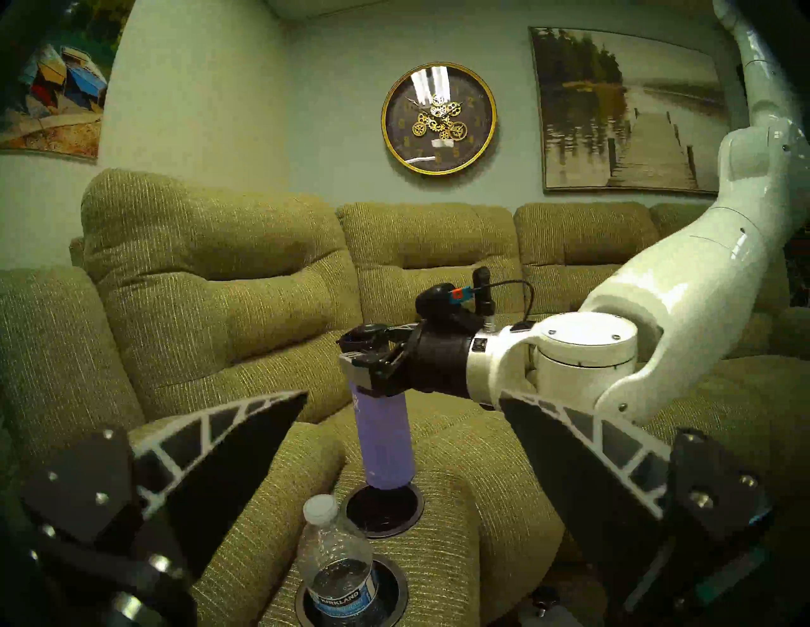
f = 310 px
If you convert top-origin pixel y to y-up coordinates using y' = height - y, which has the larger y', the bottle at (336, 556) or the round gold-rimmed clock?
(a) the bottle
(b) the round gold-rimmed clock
(b)
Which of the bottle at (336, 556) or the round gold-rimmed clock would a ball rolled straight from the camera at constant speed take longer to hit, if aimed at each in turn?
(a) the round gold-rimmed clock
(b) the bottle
(a)
